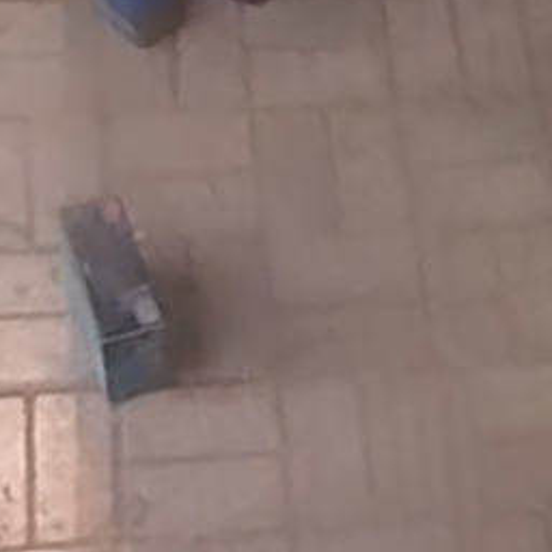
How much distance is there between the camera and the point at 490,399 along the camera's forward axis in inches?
63.27

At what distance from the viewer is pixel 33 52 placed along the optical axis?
182.8 cm

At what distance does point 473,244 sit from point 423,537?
0.404m

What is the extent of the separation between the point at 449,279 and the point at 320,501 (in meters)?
0.345

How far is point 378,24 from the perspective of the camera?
1.869 metres

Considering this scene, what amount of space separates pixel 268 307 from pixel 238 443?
0.190 metres

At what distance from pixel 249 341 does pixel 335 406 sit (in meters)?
0.132

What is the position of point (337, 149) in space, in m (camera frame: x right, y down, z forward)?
(0.080, -0.162, 1.779)

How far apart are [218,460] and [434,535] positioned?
0.851 ft

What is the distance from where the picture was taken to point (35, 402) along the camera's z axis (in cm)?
156.9

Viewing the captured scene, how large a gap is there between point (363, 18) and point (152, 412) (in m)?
0.645

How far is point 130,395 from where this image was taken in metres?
1.583

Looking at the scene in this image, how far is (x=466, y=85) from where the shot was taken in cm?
184.3

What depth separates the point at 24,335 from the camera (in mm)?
1603

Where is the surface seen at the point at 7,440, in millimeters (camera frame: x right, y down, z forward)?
(-309, 190, 1552)

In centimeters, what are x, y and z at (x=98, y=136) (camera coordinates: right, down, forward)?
(-22.8, -17.7, 176.3)

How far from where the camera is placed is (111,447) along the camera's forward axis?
1.546m

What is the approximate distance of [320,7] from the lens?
6.156 feet
